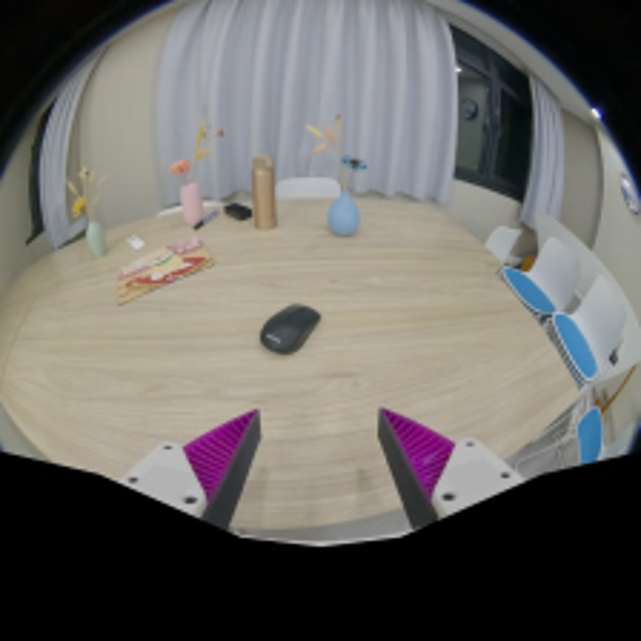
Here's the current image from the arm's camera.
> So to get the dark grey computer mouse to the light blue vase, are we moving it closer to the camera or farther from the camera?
farther
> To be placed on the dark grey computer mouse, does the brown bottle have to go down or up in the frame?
down
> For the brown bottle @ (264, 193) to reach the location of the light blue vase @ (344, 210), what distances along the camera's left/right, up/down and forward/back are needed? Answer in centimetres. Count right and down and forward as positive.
(21.1, 6.0, -0.4)
